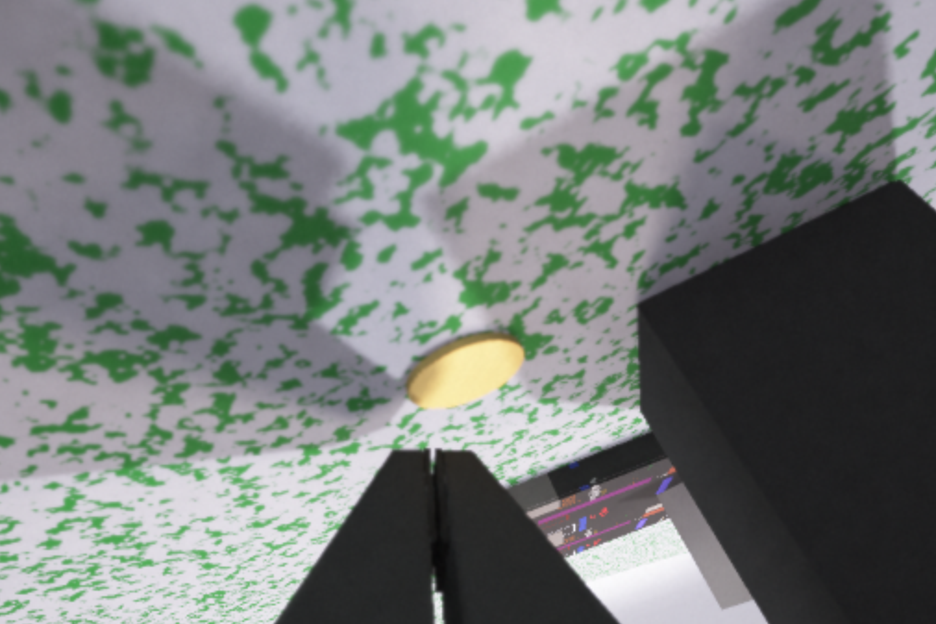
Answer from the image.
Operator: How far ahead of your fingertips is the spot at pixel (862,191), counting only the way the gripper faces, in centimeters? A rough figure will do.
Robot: roughly 2 centimeters
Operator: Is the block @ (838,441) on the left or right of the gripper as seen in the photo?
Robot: right
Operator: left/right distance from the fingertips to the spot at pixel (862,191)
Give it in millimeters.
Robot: right 76 millimeters
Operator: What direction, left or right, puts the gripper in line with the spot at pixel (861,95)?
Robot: right
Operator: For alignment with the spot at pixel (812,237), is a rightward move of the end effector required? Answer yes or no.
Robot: yes
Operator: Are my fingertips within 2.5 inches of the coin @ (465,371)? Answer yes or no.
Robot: yes
